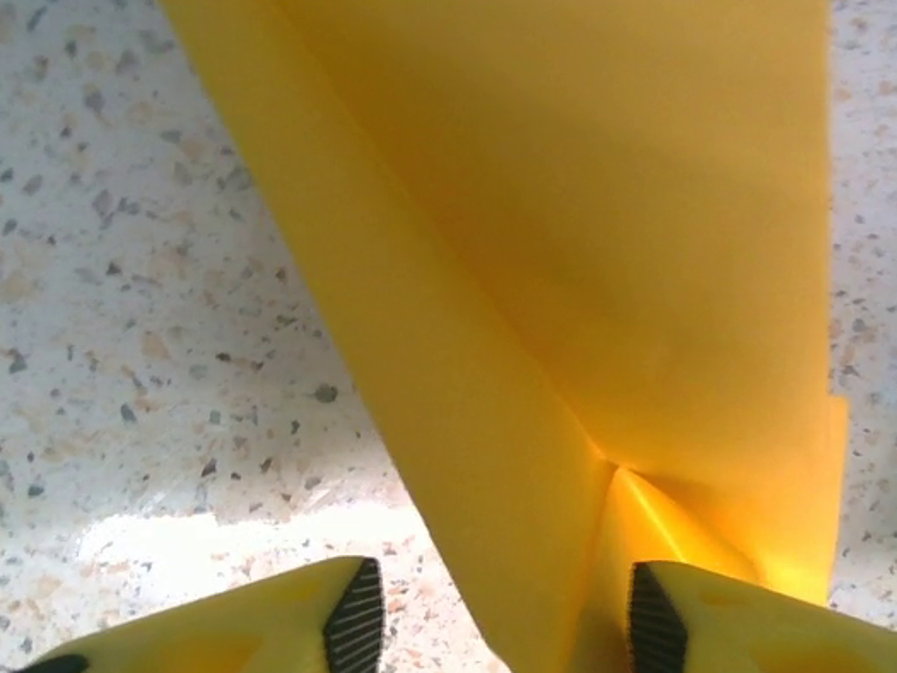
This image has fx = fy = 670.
Is the paper plane located at (634, 193) less than 10cm from where the fingers end? Return a boolean. -> True
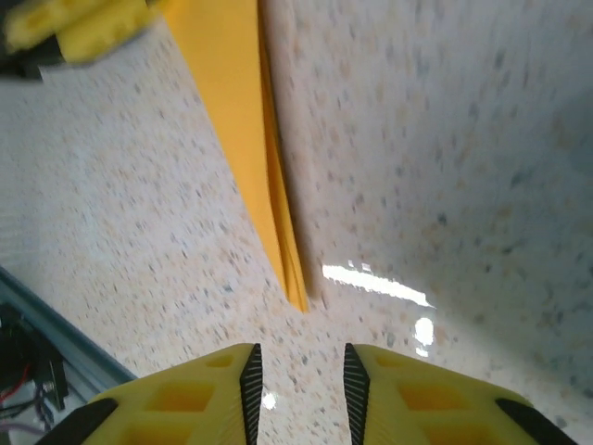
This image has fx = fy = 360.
Is the plane located at (241, 120) less than 20cm from where the fingers end? Return a boolean. -> True
